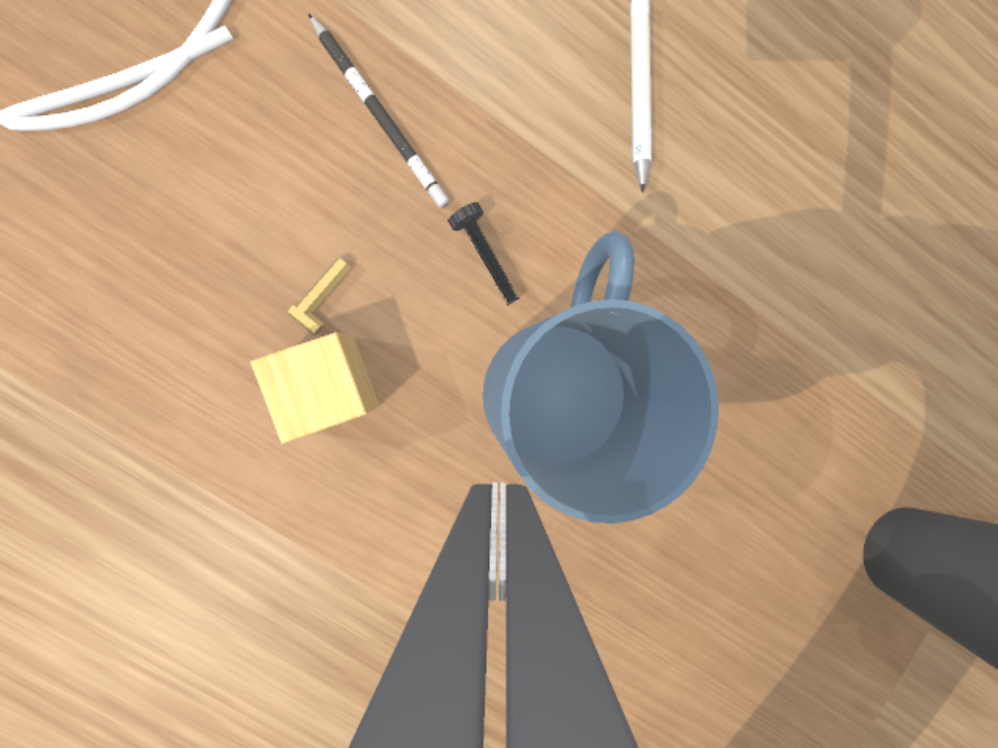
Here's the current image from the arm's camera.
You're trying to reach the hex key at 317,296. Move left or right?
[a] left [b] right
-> [a]
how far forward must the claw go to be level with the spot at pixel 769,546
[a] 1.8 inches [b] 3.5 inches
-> [b]
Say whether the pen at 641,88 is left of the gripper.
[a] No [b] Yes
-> [a]
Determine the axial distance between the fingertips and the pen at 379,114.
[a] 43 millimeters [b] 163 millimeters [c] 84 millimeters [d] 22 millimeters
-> [b]
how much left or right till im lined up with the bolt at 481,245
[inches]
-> 0.4 inches to the left
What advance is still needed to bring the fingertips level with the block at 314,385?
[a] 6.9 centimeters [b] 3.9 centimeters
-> [a]
